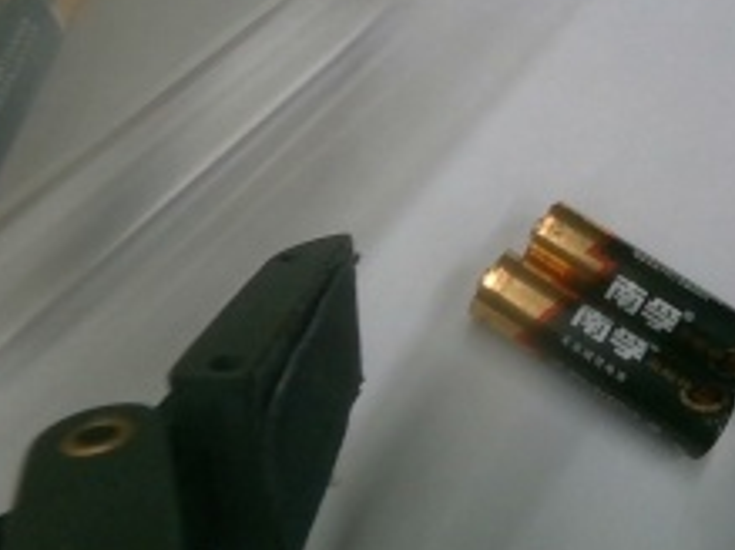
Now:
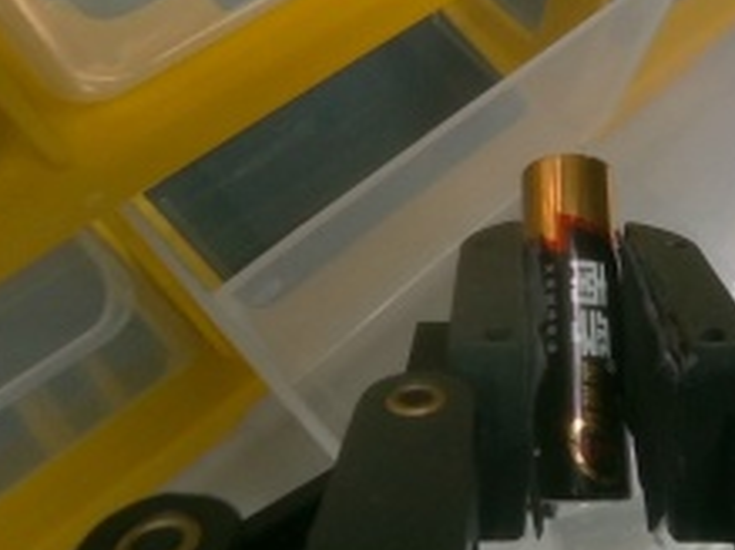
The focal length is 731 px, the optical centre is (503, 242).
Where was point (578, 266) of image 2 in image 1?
moved
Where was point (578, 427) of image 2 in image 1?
moved
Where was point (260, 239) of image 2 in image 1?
out of view
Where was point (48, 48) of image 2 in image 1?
out of view
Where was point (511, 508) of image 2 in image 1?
on the gripper
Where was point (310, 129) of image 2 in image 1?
out of view
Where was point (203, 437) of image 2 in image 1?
out of view
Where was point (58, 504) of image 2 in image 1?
out of view
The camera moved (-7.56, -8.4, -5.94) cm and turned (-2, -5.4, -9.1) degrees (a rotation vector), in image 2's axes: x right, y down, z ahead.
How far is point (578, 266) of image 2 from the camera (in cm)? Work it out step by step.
Same point in image 1: it moved, so can't triangulate
Estimated depth ~ 9.2 cm
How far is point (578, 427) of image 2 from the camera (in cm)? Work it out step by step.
Same point in image 1: it moved, so can't triangulate
Estimated depth ~ 8.6 cm
